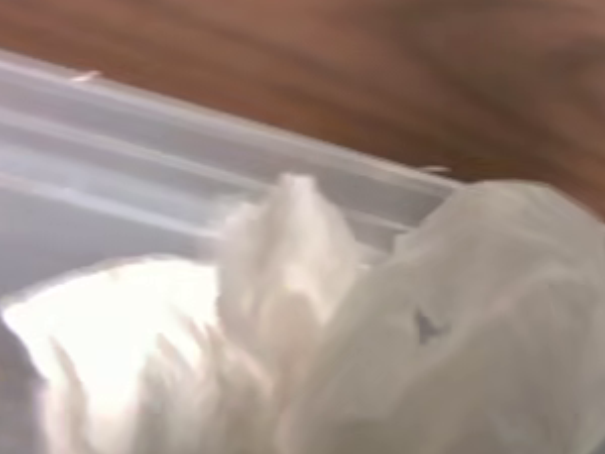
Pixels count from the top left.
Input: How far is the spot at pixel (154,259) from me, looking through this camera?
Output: 11.2 inches.
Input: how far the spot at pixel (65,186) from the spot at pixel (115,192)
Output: 0.8 inches.
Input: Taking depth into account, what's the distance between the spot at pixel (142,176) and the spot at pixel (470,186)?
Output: 5.6 inches.
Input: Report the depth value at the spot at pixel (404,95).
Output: 12.0 inches.
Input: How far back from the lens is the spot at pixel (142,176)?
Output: 11.8 inches.
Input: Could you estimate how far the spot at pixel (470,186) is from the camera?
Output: 11.3 inches.
